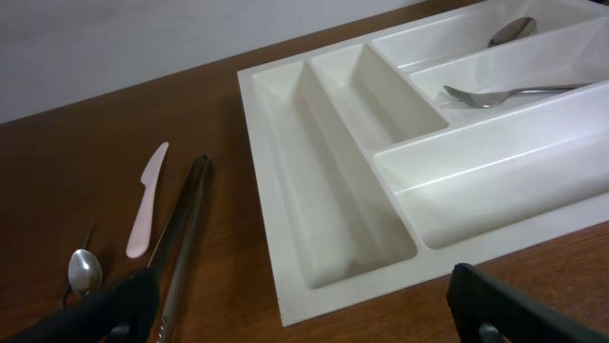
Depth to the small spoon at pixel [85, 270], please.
The depth is 10.2 in.
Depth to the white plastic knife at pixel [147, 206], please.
The depth is 12.8 in.
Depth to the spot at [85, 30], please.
The depth is 19.1 in.
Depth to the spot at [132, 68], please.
The depth is 21.1 in.
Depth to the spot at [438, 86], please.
The depth is 13.7 in.
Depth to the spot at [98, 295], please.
The depth is 2.8 in.
